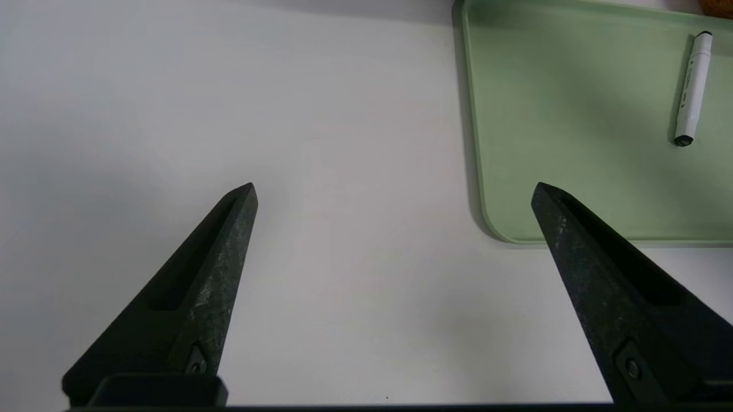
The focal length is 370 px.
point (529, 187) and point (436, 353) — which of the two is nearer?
point (436, 353)

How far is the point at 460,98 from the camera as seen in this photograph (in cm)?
35.6

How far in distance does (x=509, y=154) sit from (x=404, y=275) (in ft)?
0.508

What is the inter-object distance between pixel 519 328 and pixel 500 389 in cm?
5.2

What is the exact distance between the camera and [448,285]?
31.1 centimetres

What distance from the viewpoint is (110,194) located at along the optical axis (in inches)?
10.95

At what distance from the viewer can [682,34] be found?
43.2 cm

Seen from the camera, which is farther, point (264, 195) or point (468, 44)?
point (468, 44)

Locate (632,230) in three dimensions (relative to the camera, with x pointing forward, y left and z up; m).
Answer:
(0.356, -0.262, -0.026)

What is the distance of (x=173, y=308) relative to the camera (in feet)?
0.244

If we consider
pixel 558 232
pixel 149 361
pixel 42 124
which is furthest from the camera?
pixel 42 124

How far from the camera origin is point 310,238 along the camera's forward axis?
0.979 feet

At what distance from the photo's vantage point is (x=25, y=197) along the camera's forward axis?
26.7cm

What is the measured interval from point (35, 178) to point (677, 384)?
0.366 m

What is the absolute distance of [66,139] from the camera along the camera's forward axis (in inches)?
11.07

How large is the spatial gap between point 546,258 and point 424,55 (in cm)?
22.3

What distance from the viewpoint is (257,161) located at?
1.000 feet

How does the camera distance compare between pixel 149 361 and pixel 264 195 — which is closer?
pixel 149 361

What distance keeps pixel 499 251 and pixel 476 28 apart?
8.98 inches

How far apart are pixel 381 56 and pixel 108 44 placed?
23.3cm

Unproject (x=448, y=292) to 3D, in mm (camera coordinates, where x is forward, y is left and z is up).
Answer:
(310, -71, -75)

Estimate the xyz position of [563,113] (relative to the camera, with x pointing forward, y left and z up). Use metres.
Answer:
(0.373, -0.204, 0.091)

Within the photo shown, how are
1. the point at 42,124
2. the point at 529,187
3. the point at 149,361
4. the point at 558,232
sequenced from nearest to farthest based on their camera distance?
the point at 149,361 → the point at 558,232 → the point at 42,124 → the point at 529,187
